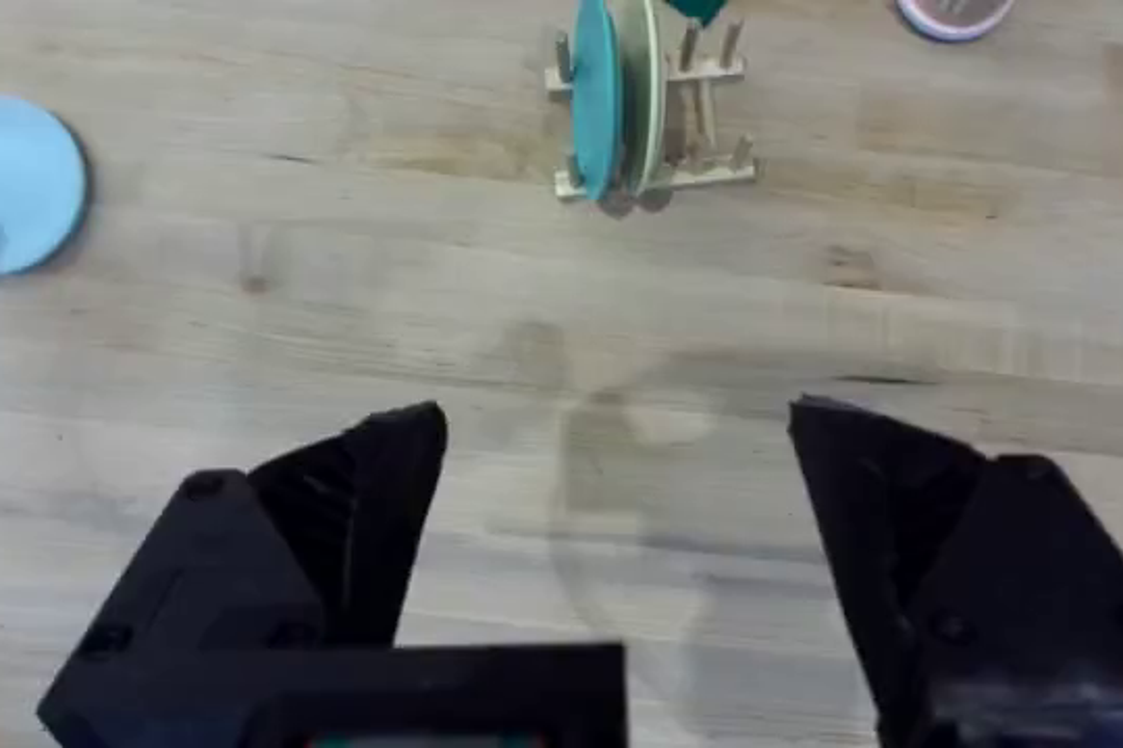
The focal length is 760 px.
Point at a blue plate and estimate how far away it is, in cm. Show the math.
Location: (9, 154)
Edges: (11, 98), (11, 273)
Span in the image = 273 - 98 = 175 px
True span ≈ 11.3 cm
Distance = focal length × true span / span in the image = 760 × 11.3 / 175 = 49.1 cm
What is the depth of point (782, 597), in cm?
48.1
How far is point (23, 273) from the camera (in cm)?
48.7
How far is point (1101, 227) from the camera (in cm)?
49.4
